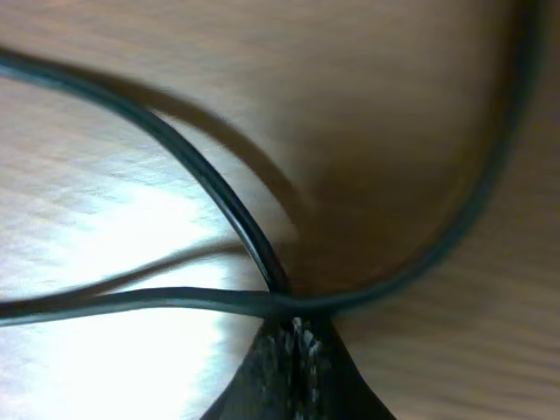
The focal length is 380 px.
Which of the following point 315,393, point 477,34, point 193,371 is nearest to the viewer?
point 315,393

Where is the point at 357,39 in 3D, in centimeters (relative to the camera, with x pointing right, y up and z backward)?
(1.7, 3.7, -8.1)

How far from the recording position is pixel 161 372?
103mm

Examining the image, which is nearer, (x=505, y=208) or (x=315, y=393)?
(x=315, y=393)

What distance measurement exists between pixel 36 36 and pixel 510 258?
121 mm

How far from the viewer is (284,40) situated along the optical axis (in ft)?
0.27

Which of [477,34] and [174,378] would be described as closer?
[477,34]

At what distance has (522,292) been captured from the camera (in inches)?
3.60

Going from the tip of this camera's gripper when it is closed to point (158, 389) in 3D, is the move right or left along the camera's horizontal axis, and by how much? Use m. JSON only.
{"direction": "left", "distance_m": 0.035}

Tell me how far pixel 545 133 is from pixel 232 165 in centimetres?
7.1

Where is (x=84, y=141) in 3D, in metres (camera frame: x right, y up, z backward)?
(-0.046, 0.016, -0.090)

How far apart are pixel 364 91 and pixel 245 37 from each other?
2.8 cm

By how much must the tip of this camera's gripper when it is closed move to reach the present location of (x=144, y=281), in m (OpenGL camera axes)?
(-0.036, 0.016, -0.002)

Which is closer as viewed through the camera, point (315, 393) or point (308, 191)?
point (315, 393)

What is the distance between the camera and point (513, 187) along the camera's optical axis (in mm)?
86

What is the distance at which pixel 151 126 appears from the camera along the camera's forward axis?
88mm

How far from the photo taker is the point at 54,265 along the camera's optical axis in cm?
9.8

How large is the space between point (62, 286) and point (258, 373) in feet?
0.21

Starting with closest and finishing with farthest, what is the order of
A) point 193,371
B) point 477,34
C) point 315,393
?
point 315,393 < point 477,34 < point 193,371

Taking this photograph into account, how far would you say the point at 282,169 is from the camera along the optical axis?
0.289 ft

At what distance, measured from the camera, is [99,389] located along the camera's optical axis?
0.10 metres

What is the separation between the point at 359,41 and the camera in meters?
0.08

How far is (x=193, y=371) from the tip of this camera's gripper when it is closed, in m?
0.03

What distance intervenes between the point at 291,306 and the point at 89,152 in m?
0.06

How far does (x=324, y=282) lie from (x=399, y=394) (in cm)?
3.8

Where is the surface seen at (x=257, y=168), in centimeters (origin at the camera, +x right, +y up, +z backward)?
(-0.5, 1.0, -8.8)
